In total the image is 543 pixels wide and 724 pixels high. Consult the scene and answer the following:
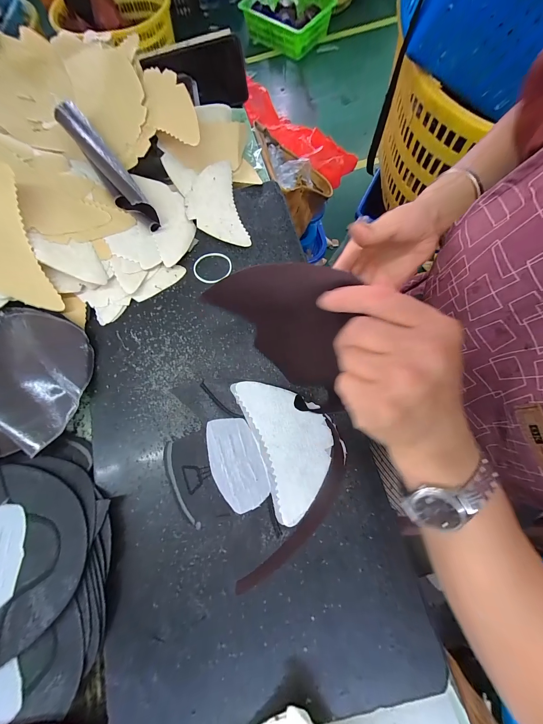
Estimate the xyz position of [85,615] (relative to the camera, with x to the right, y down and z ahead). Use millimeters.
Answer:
(-175, 239, 240)

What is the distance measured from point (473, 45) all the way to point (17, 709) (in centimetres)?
92.5

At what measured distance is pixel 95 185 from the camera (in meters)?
0.323

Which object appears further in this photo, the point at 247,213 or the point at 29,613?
the point at 247,213

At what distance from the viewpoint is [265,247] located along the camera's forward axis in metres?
0.347

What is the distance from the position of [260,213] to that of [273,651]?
1.613 ft

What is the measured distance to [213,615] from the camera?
0.240 m

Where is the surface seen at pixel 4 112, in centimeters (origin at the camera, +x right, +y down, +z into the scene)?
(-33.7, -31.5, 32.1)

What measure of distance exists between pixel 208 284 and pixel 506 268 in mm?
294

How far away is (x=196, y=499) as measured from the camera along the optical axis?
0.264 metres

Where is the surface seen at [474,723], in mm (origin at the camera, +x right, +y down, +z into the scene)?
(212, 378, 266)

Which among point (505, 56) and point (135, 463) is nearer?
point (135, 463)

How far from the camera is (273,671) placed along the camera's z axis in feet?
0.745

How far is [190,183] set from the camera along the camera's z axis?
0.361 m

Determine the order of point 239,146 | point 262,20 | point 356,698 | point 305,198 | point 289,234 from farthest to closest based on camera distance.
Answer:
point 262,20 > point 305,198 > point 239,146 > point 289,234 > point 356,698

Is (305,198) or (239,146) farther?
(305,198)

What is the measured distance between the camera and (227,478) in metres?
0.266

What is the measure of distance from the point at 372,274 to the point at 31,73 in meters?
0.511

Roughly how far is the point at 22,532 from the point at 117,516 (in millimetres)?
96

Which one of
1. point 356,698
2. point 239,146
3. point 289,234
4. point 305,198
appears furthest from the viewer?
point 305,198

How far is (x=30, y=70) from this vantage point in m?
0.333

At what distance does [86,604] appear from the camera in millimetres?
242

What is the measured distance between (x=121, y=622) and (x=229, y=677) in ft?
0.368
